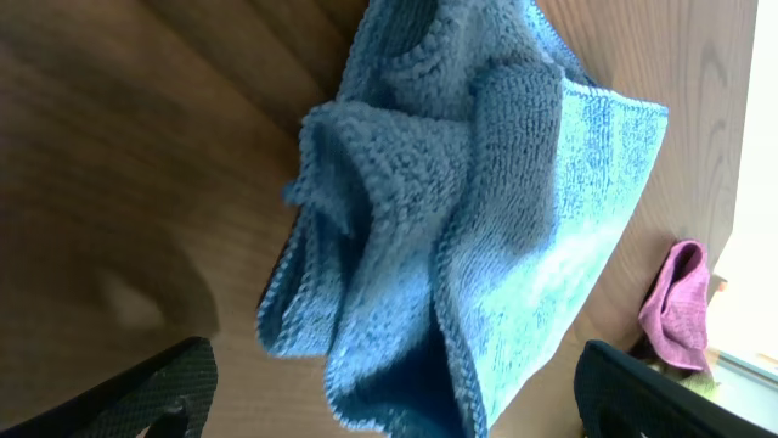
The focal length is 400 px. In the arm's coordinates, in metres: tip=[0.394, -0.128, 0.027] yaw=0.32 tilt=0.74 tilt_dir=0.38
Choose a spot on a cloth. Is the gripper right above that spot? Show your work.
Cloth: pixel (466, 189)
Spot straight below the gripper: (358, 335)
Error right in the picture ≈ 0.027 m
Error up in the picture ≈ 0.036 m
Picture right, in the arm's axes = (cos(yaw), sin(yaw)) = (cos(0.32), sin(0.32)) = (0.949, 0.315)
Picture up, in the arm's axes = (-sin(yaw), cos(yaw)) = (-0.315, 0.949)
Move = error right × picture right + error up × picture up = 0.027 × (0.949, 0.315) + 0.036 × (-0.315, 0.949) = (0.014, 0.043) m
New position = tip + move = (0.394, -0.128) + (0.014, 0.043) = (0.408, -0.085) m
Distance to move = √(0.014² + 0.043²) = 0.045 m
Lined up (within 0.02 m)? 0.045 ≥ 0.02, so no
